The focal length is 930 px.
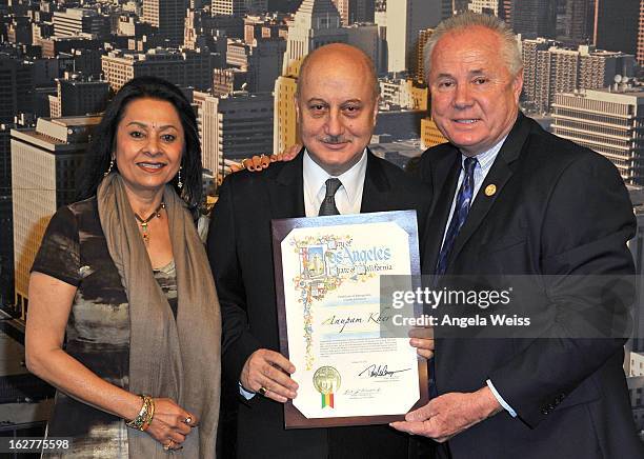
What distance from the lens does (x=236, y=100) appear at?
499 cm

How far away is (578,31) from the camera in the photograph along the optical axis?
507 centimetres

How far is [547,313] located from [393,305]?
16.7 inches

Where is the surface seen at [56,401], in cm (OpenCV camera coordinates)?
(-81, 52, 283)

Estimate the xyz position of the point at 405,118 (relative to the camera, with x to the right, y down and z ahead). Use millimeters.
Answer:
(444, -589, 4953)

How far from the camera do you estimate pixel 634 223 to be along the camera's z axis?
2.52 metres

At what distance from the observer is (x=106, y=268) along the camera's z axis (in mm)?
2754

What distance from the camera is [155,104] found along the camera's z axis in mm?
2879

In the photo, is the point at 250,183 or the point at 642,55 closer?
the point at 250,183

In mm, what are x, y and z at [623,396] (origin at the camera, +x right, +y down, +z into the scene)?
(861, 477, 2666)

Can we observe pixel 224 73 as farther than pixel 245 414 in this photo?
Yes

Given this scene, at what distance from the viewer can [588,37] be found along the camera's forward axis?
5.05 metres

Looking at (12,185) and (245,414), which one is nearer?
(245,414)

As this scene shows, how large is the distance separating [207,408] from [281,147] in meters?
2.33

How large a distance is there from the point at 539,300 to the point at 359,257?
0.51m

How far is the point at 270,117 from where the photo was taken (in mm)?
5027

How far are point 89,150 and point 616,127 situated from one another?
314 centimetres

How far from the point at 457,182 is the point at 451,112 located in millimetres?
266

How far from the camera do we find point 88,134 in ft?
15.8

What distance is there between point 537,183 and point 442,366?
1.90 feet

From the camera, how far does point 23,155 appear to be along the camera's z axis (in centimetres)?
486
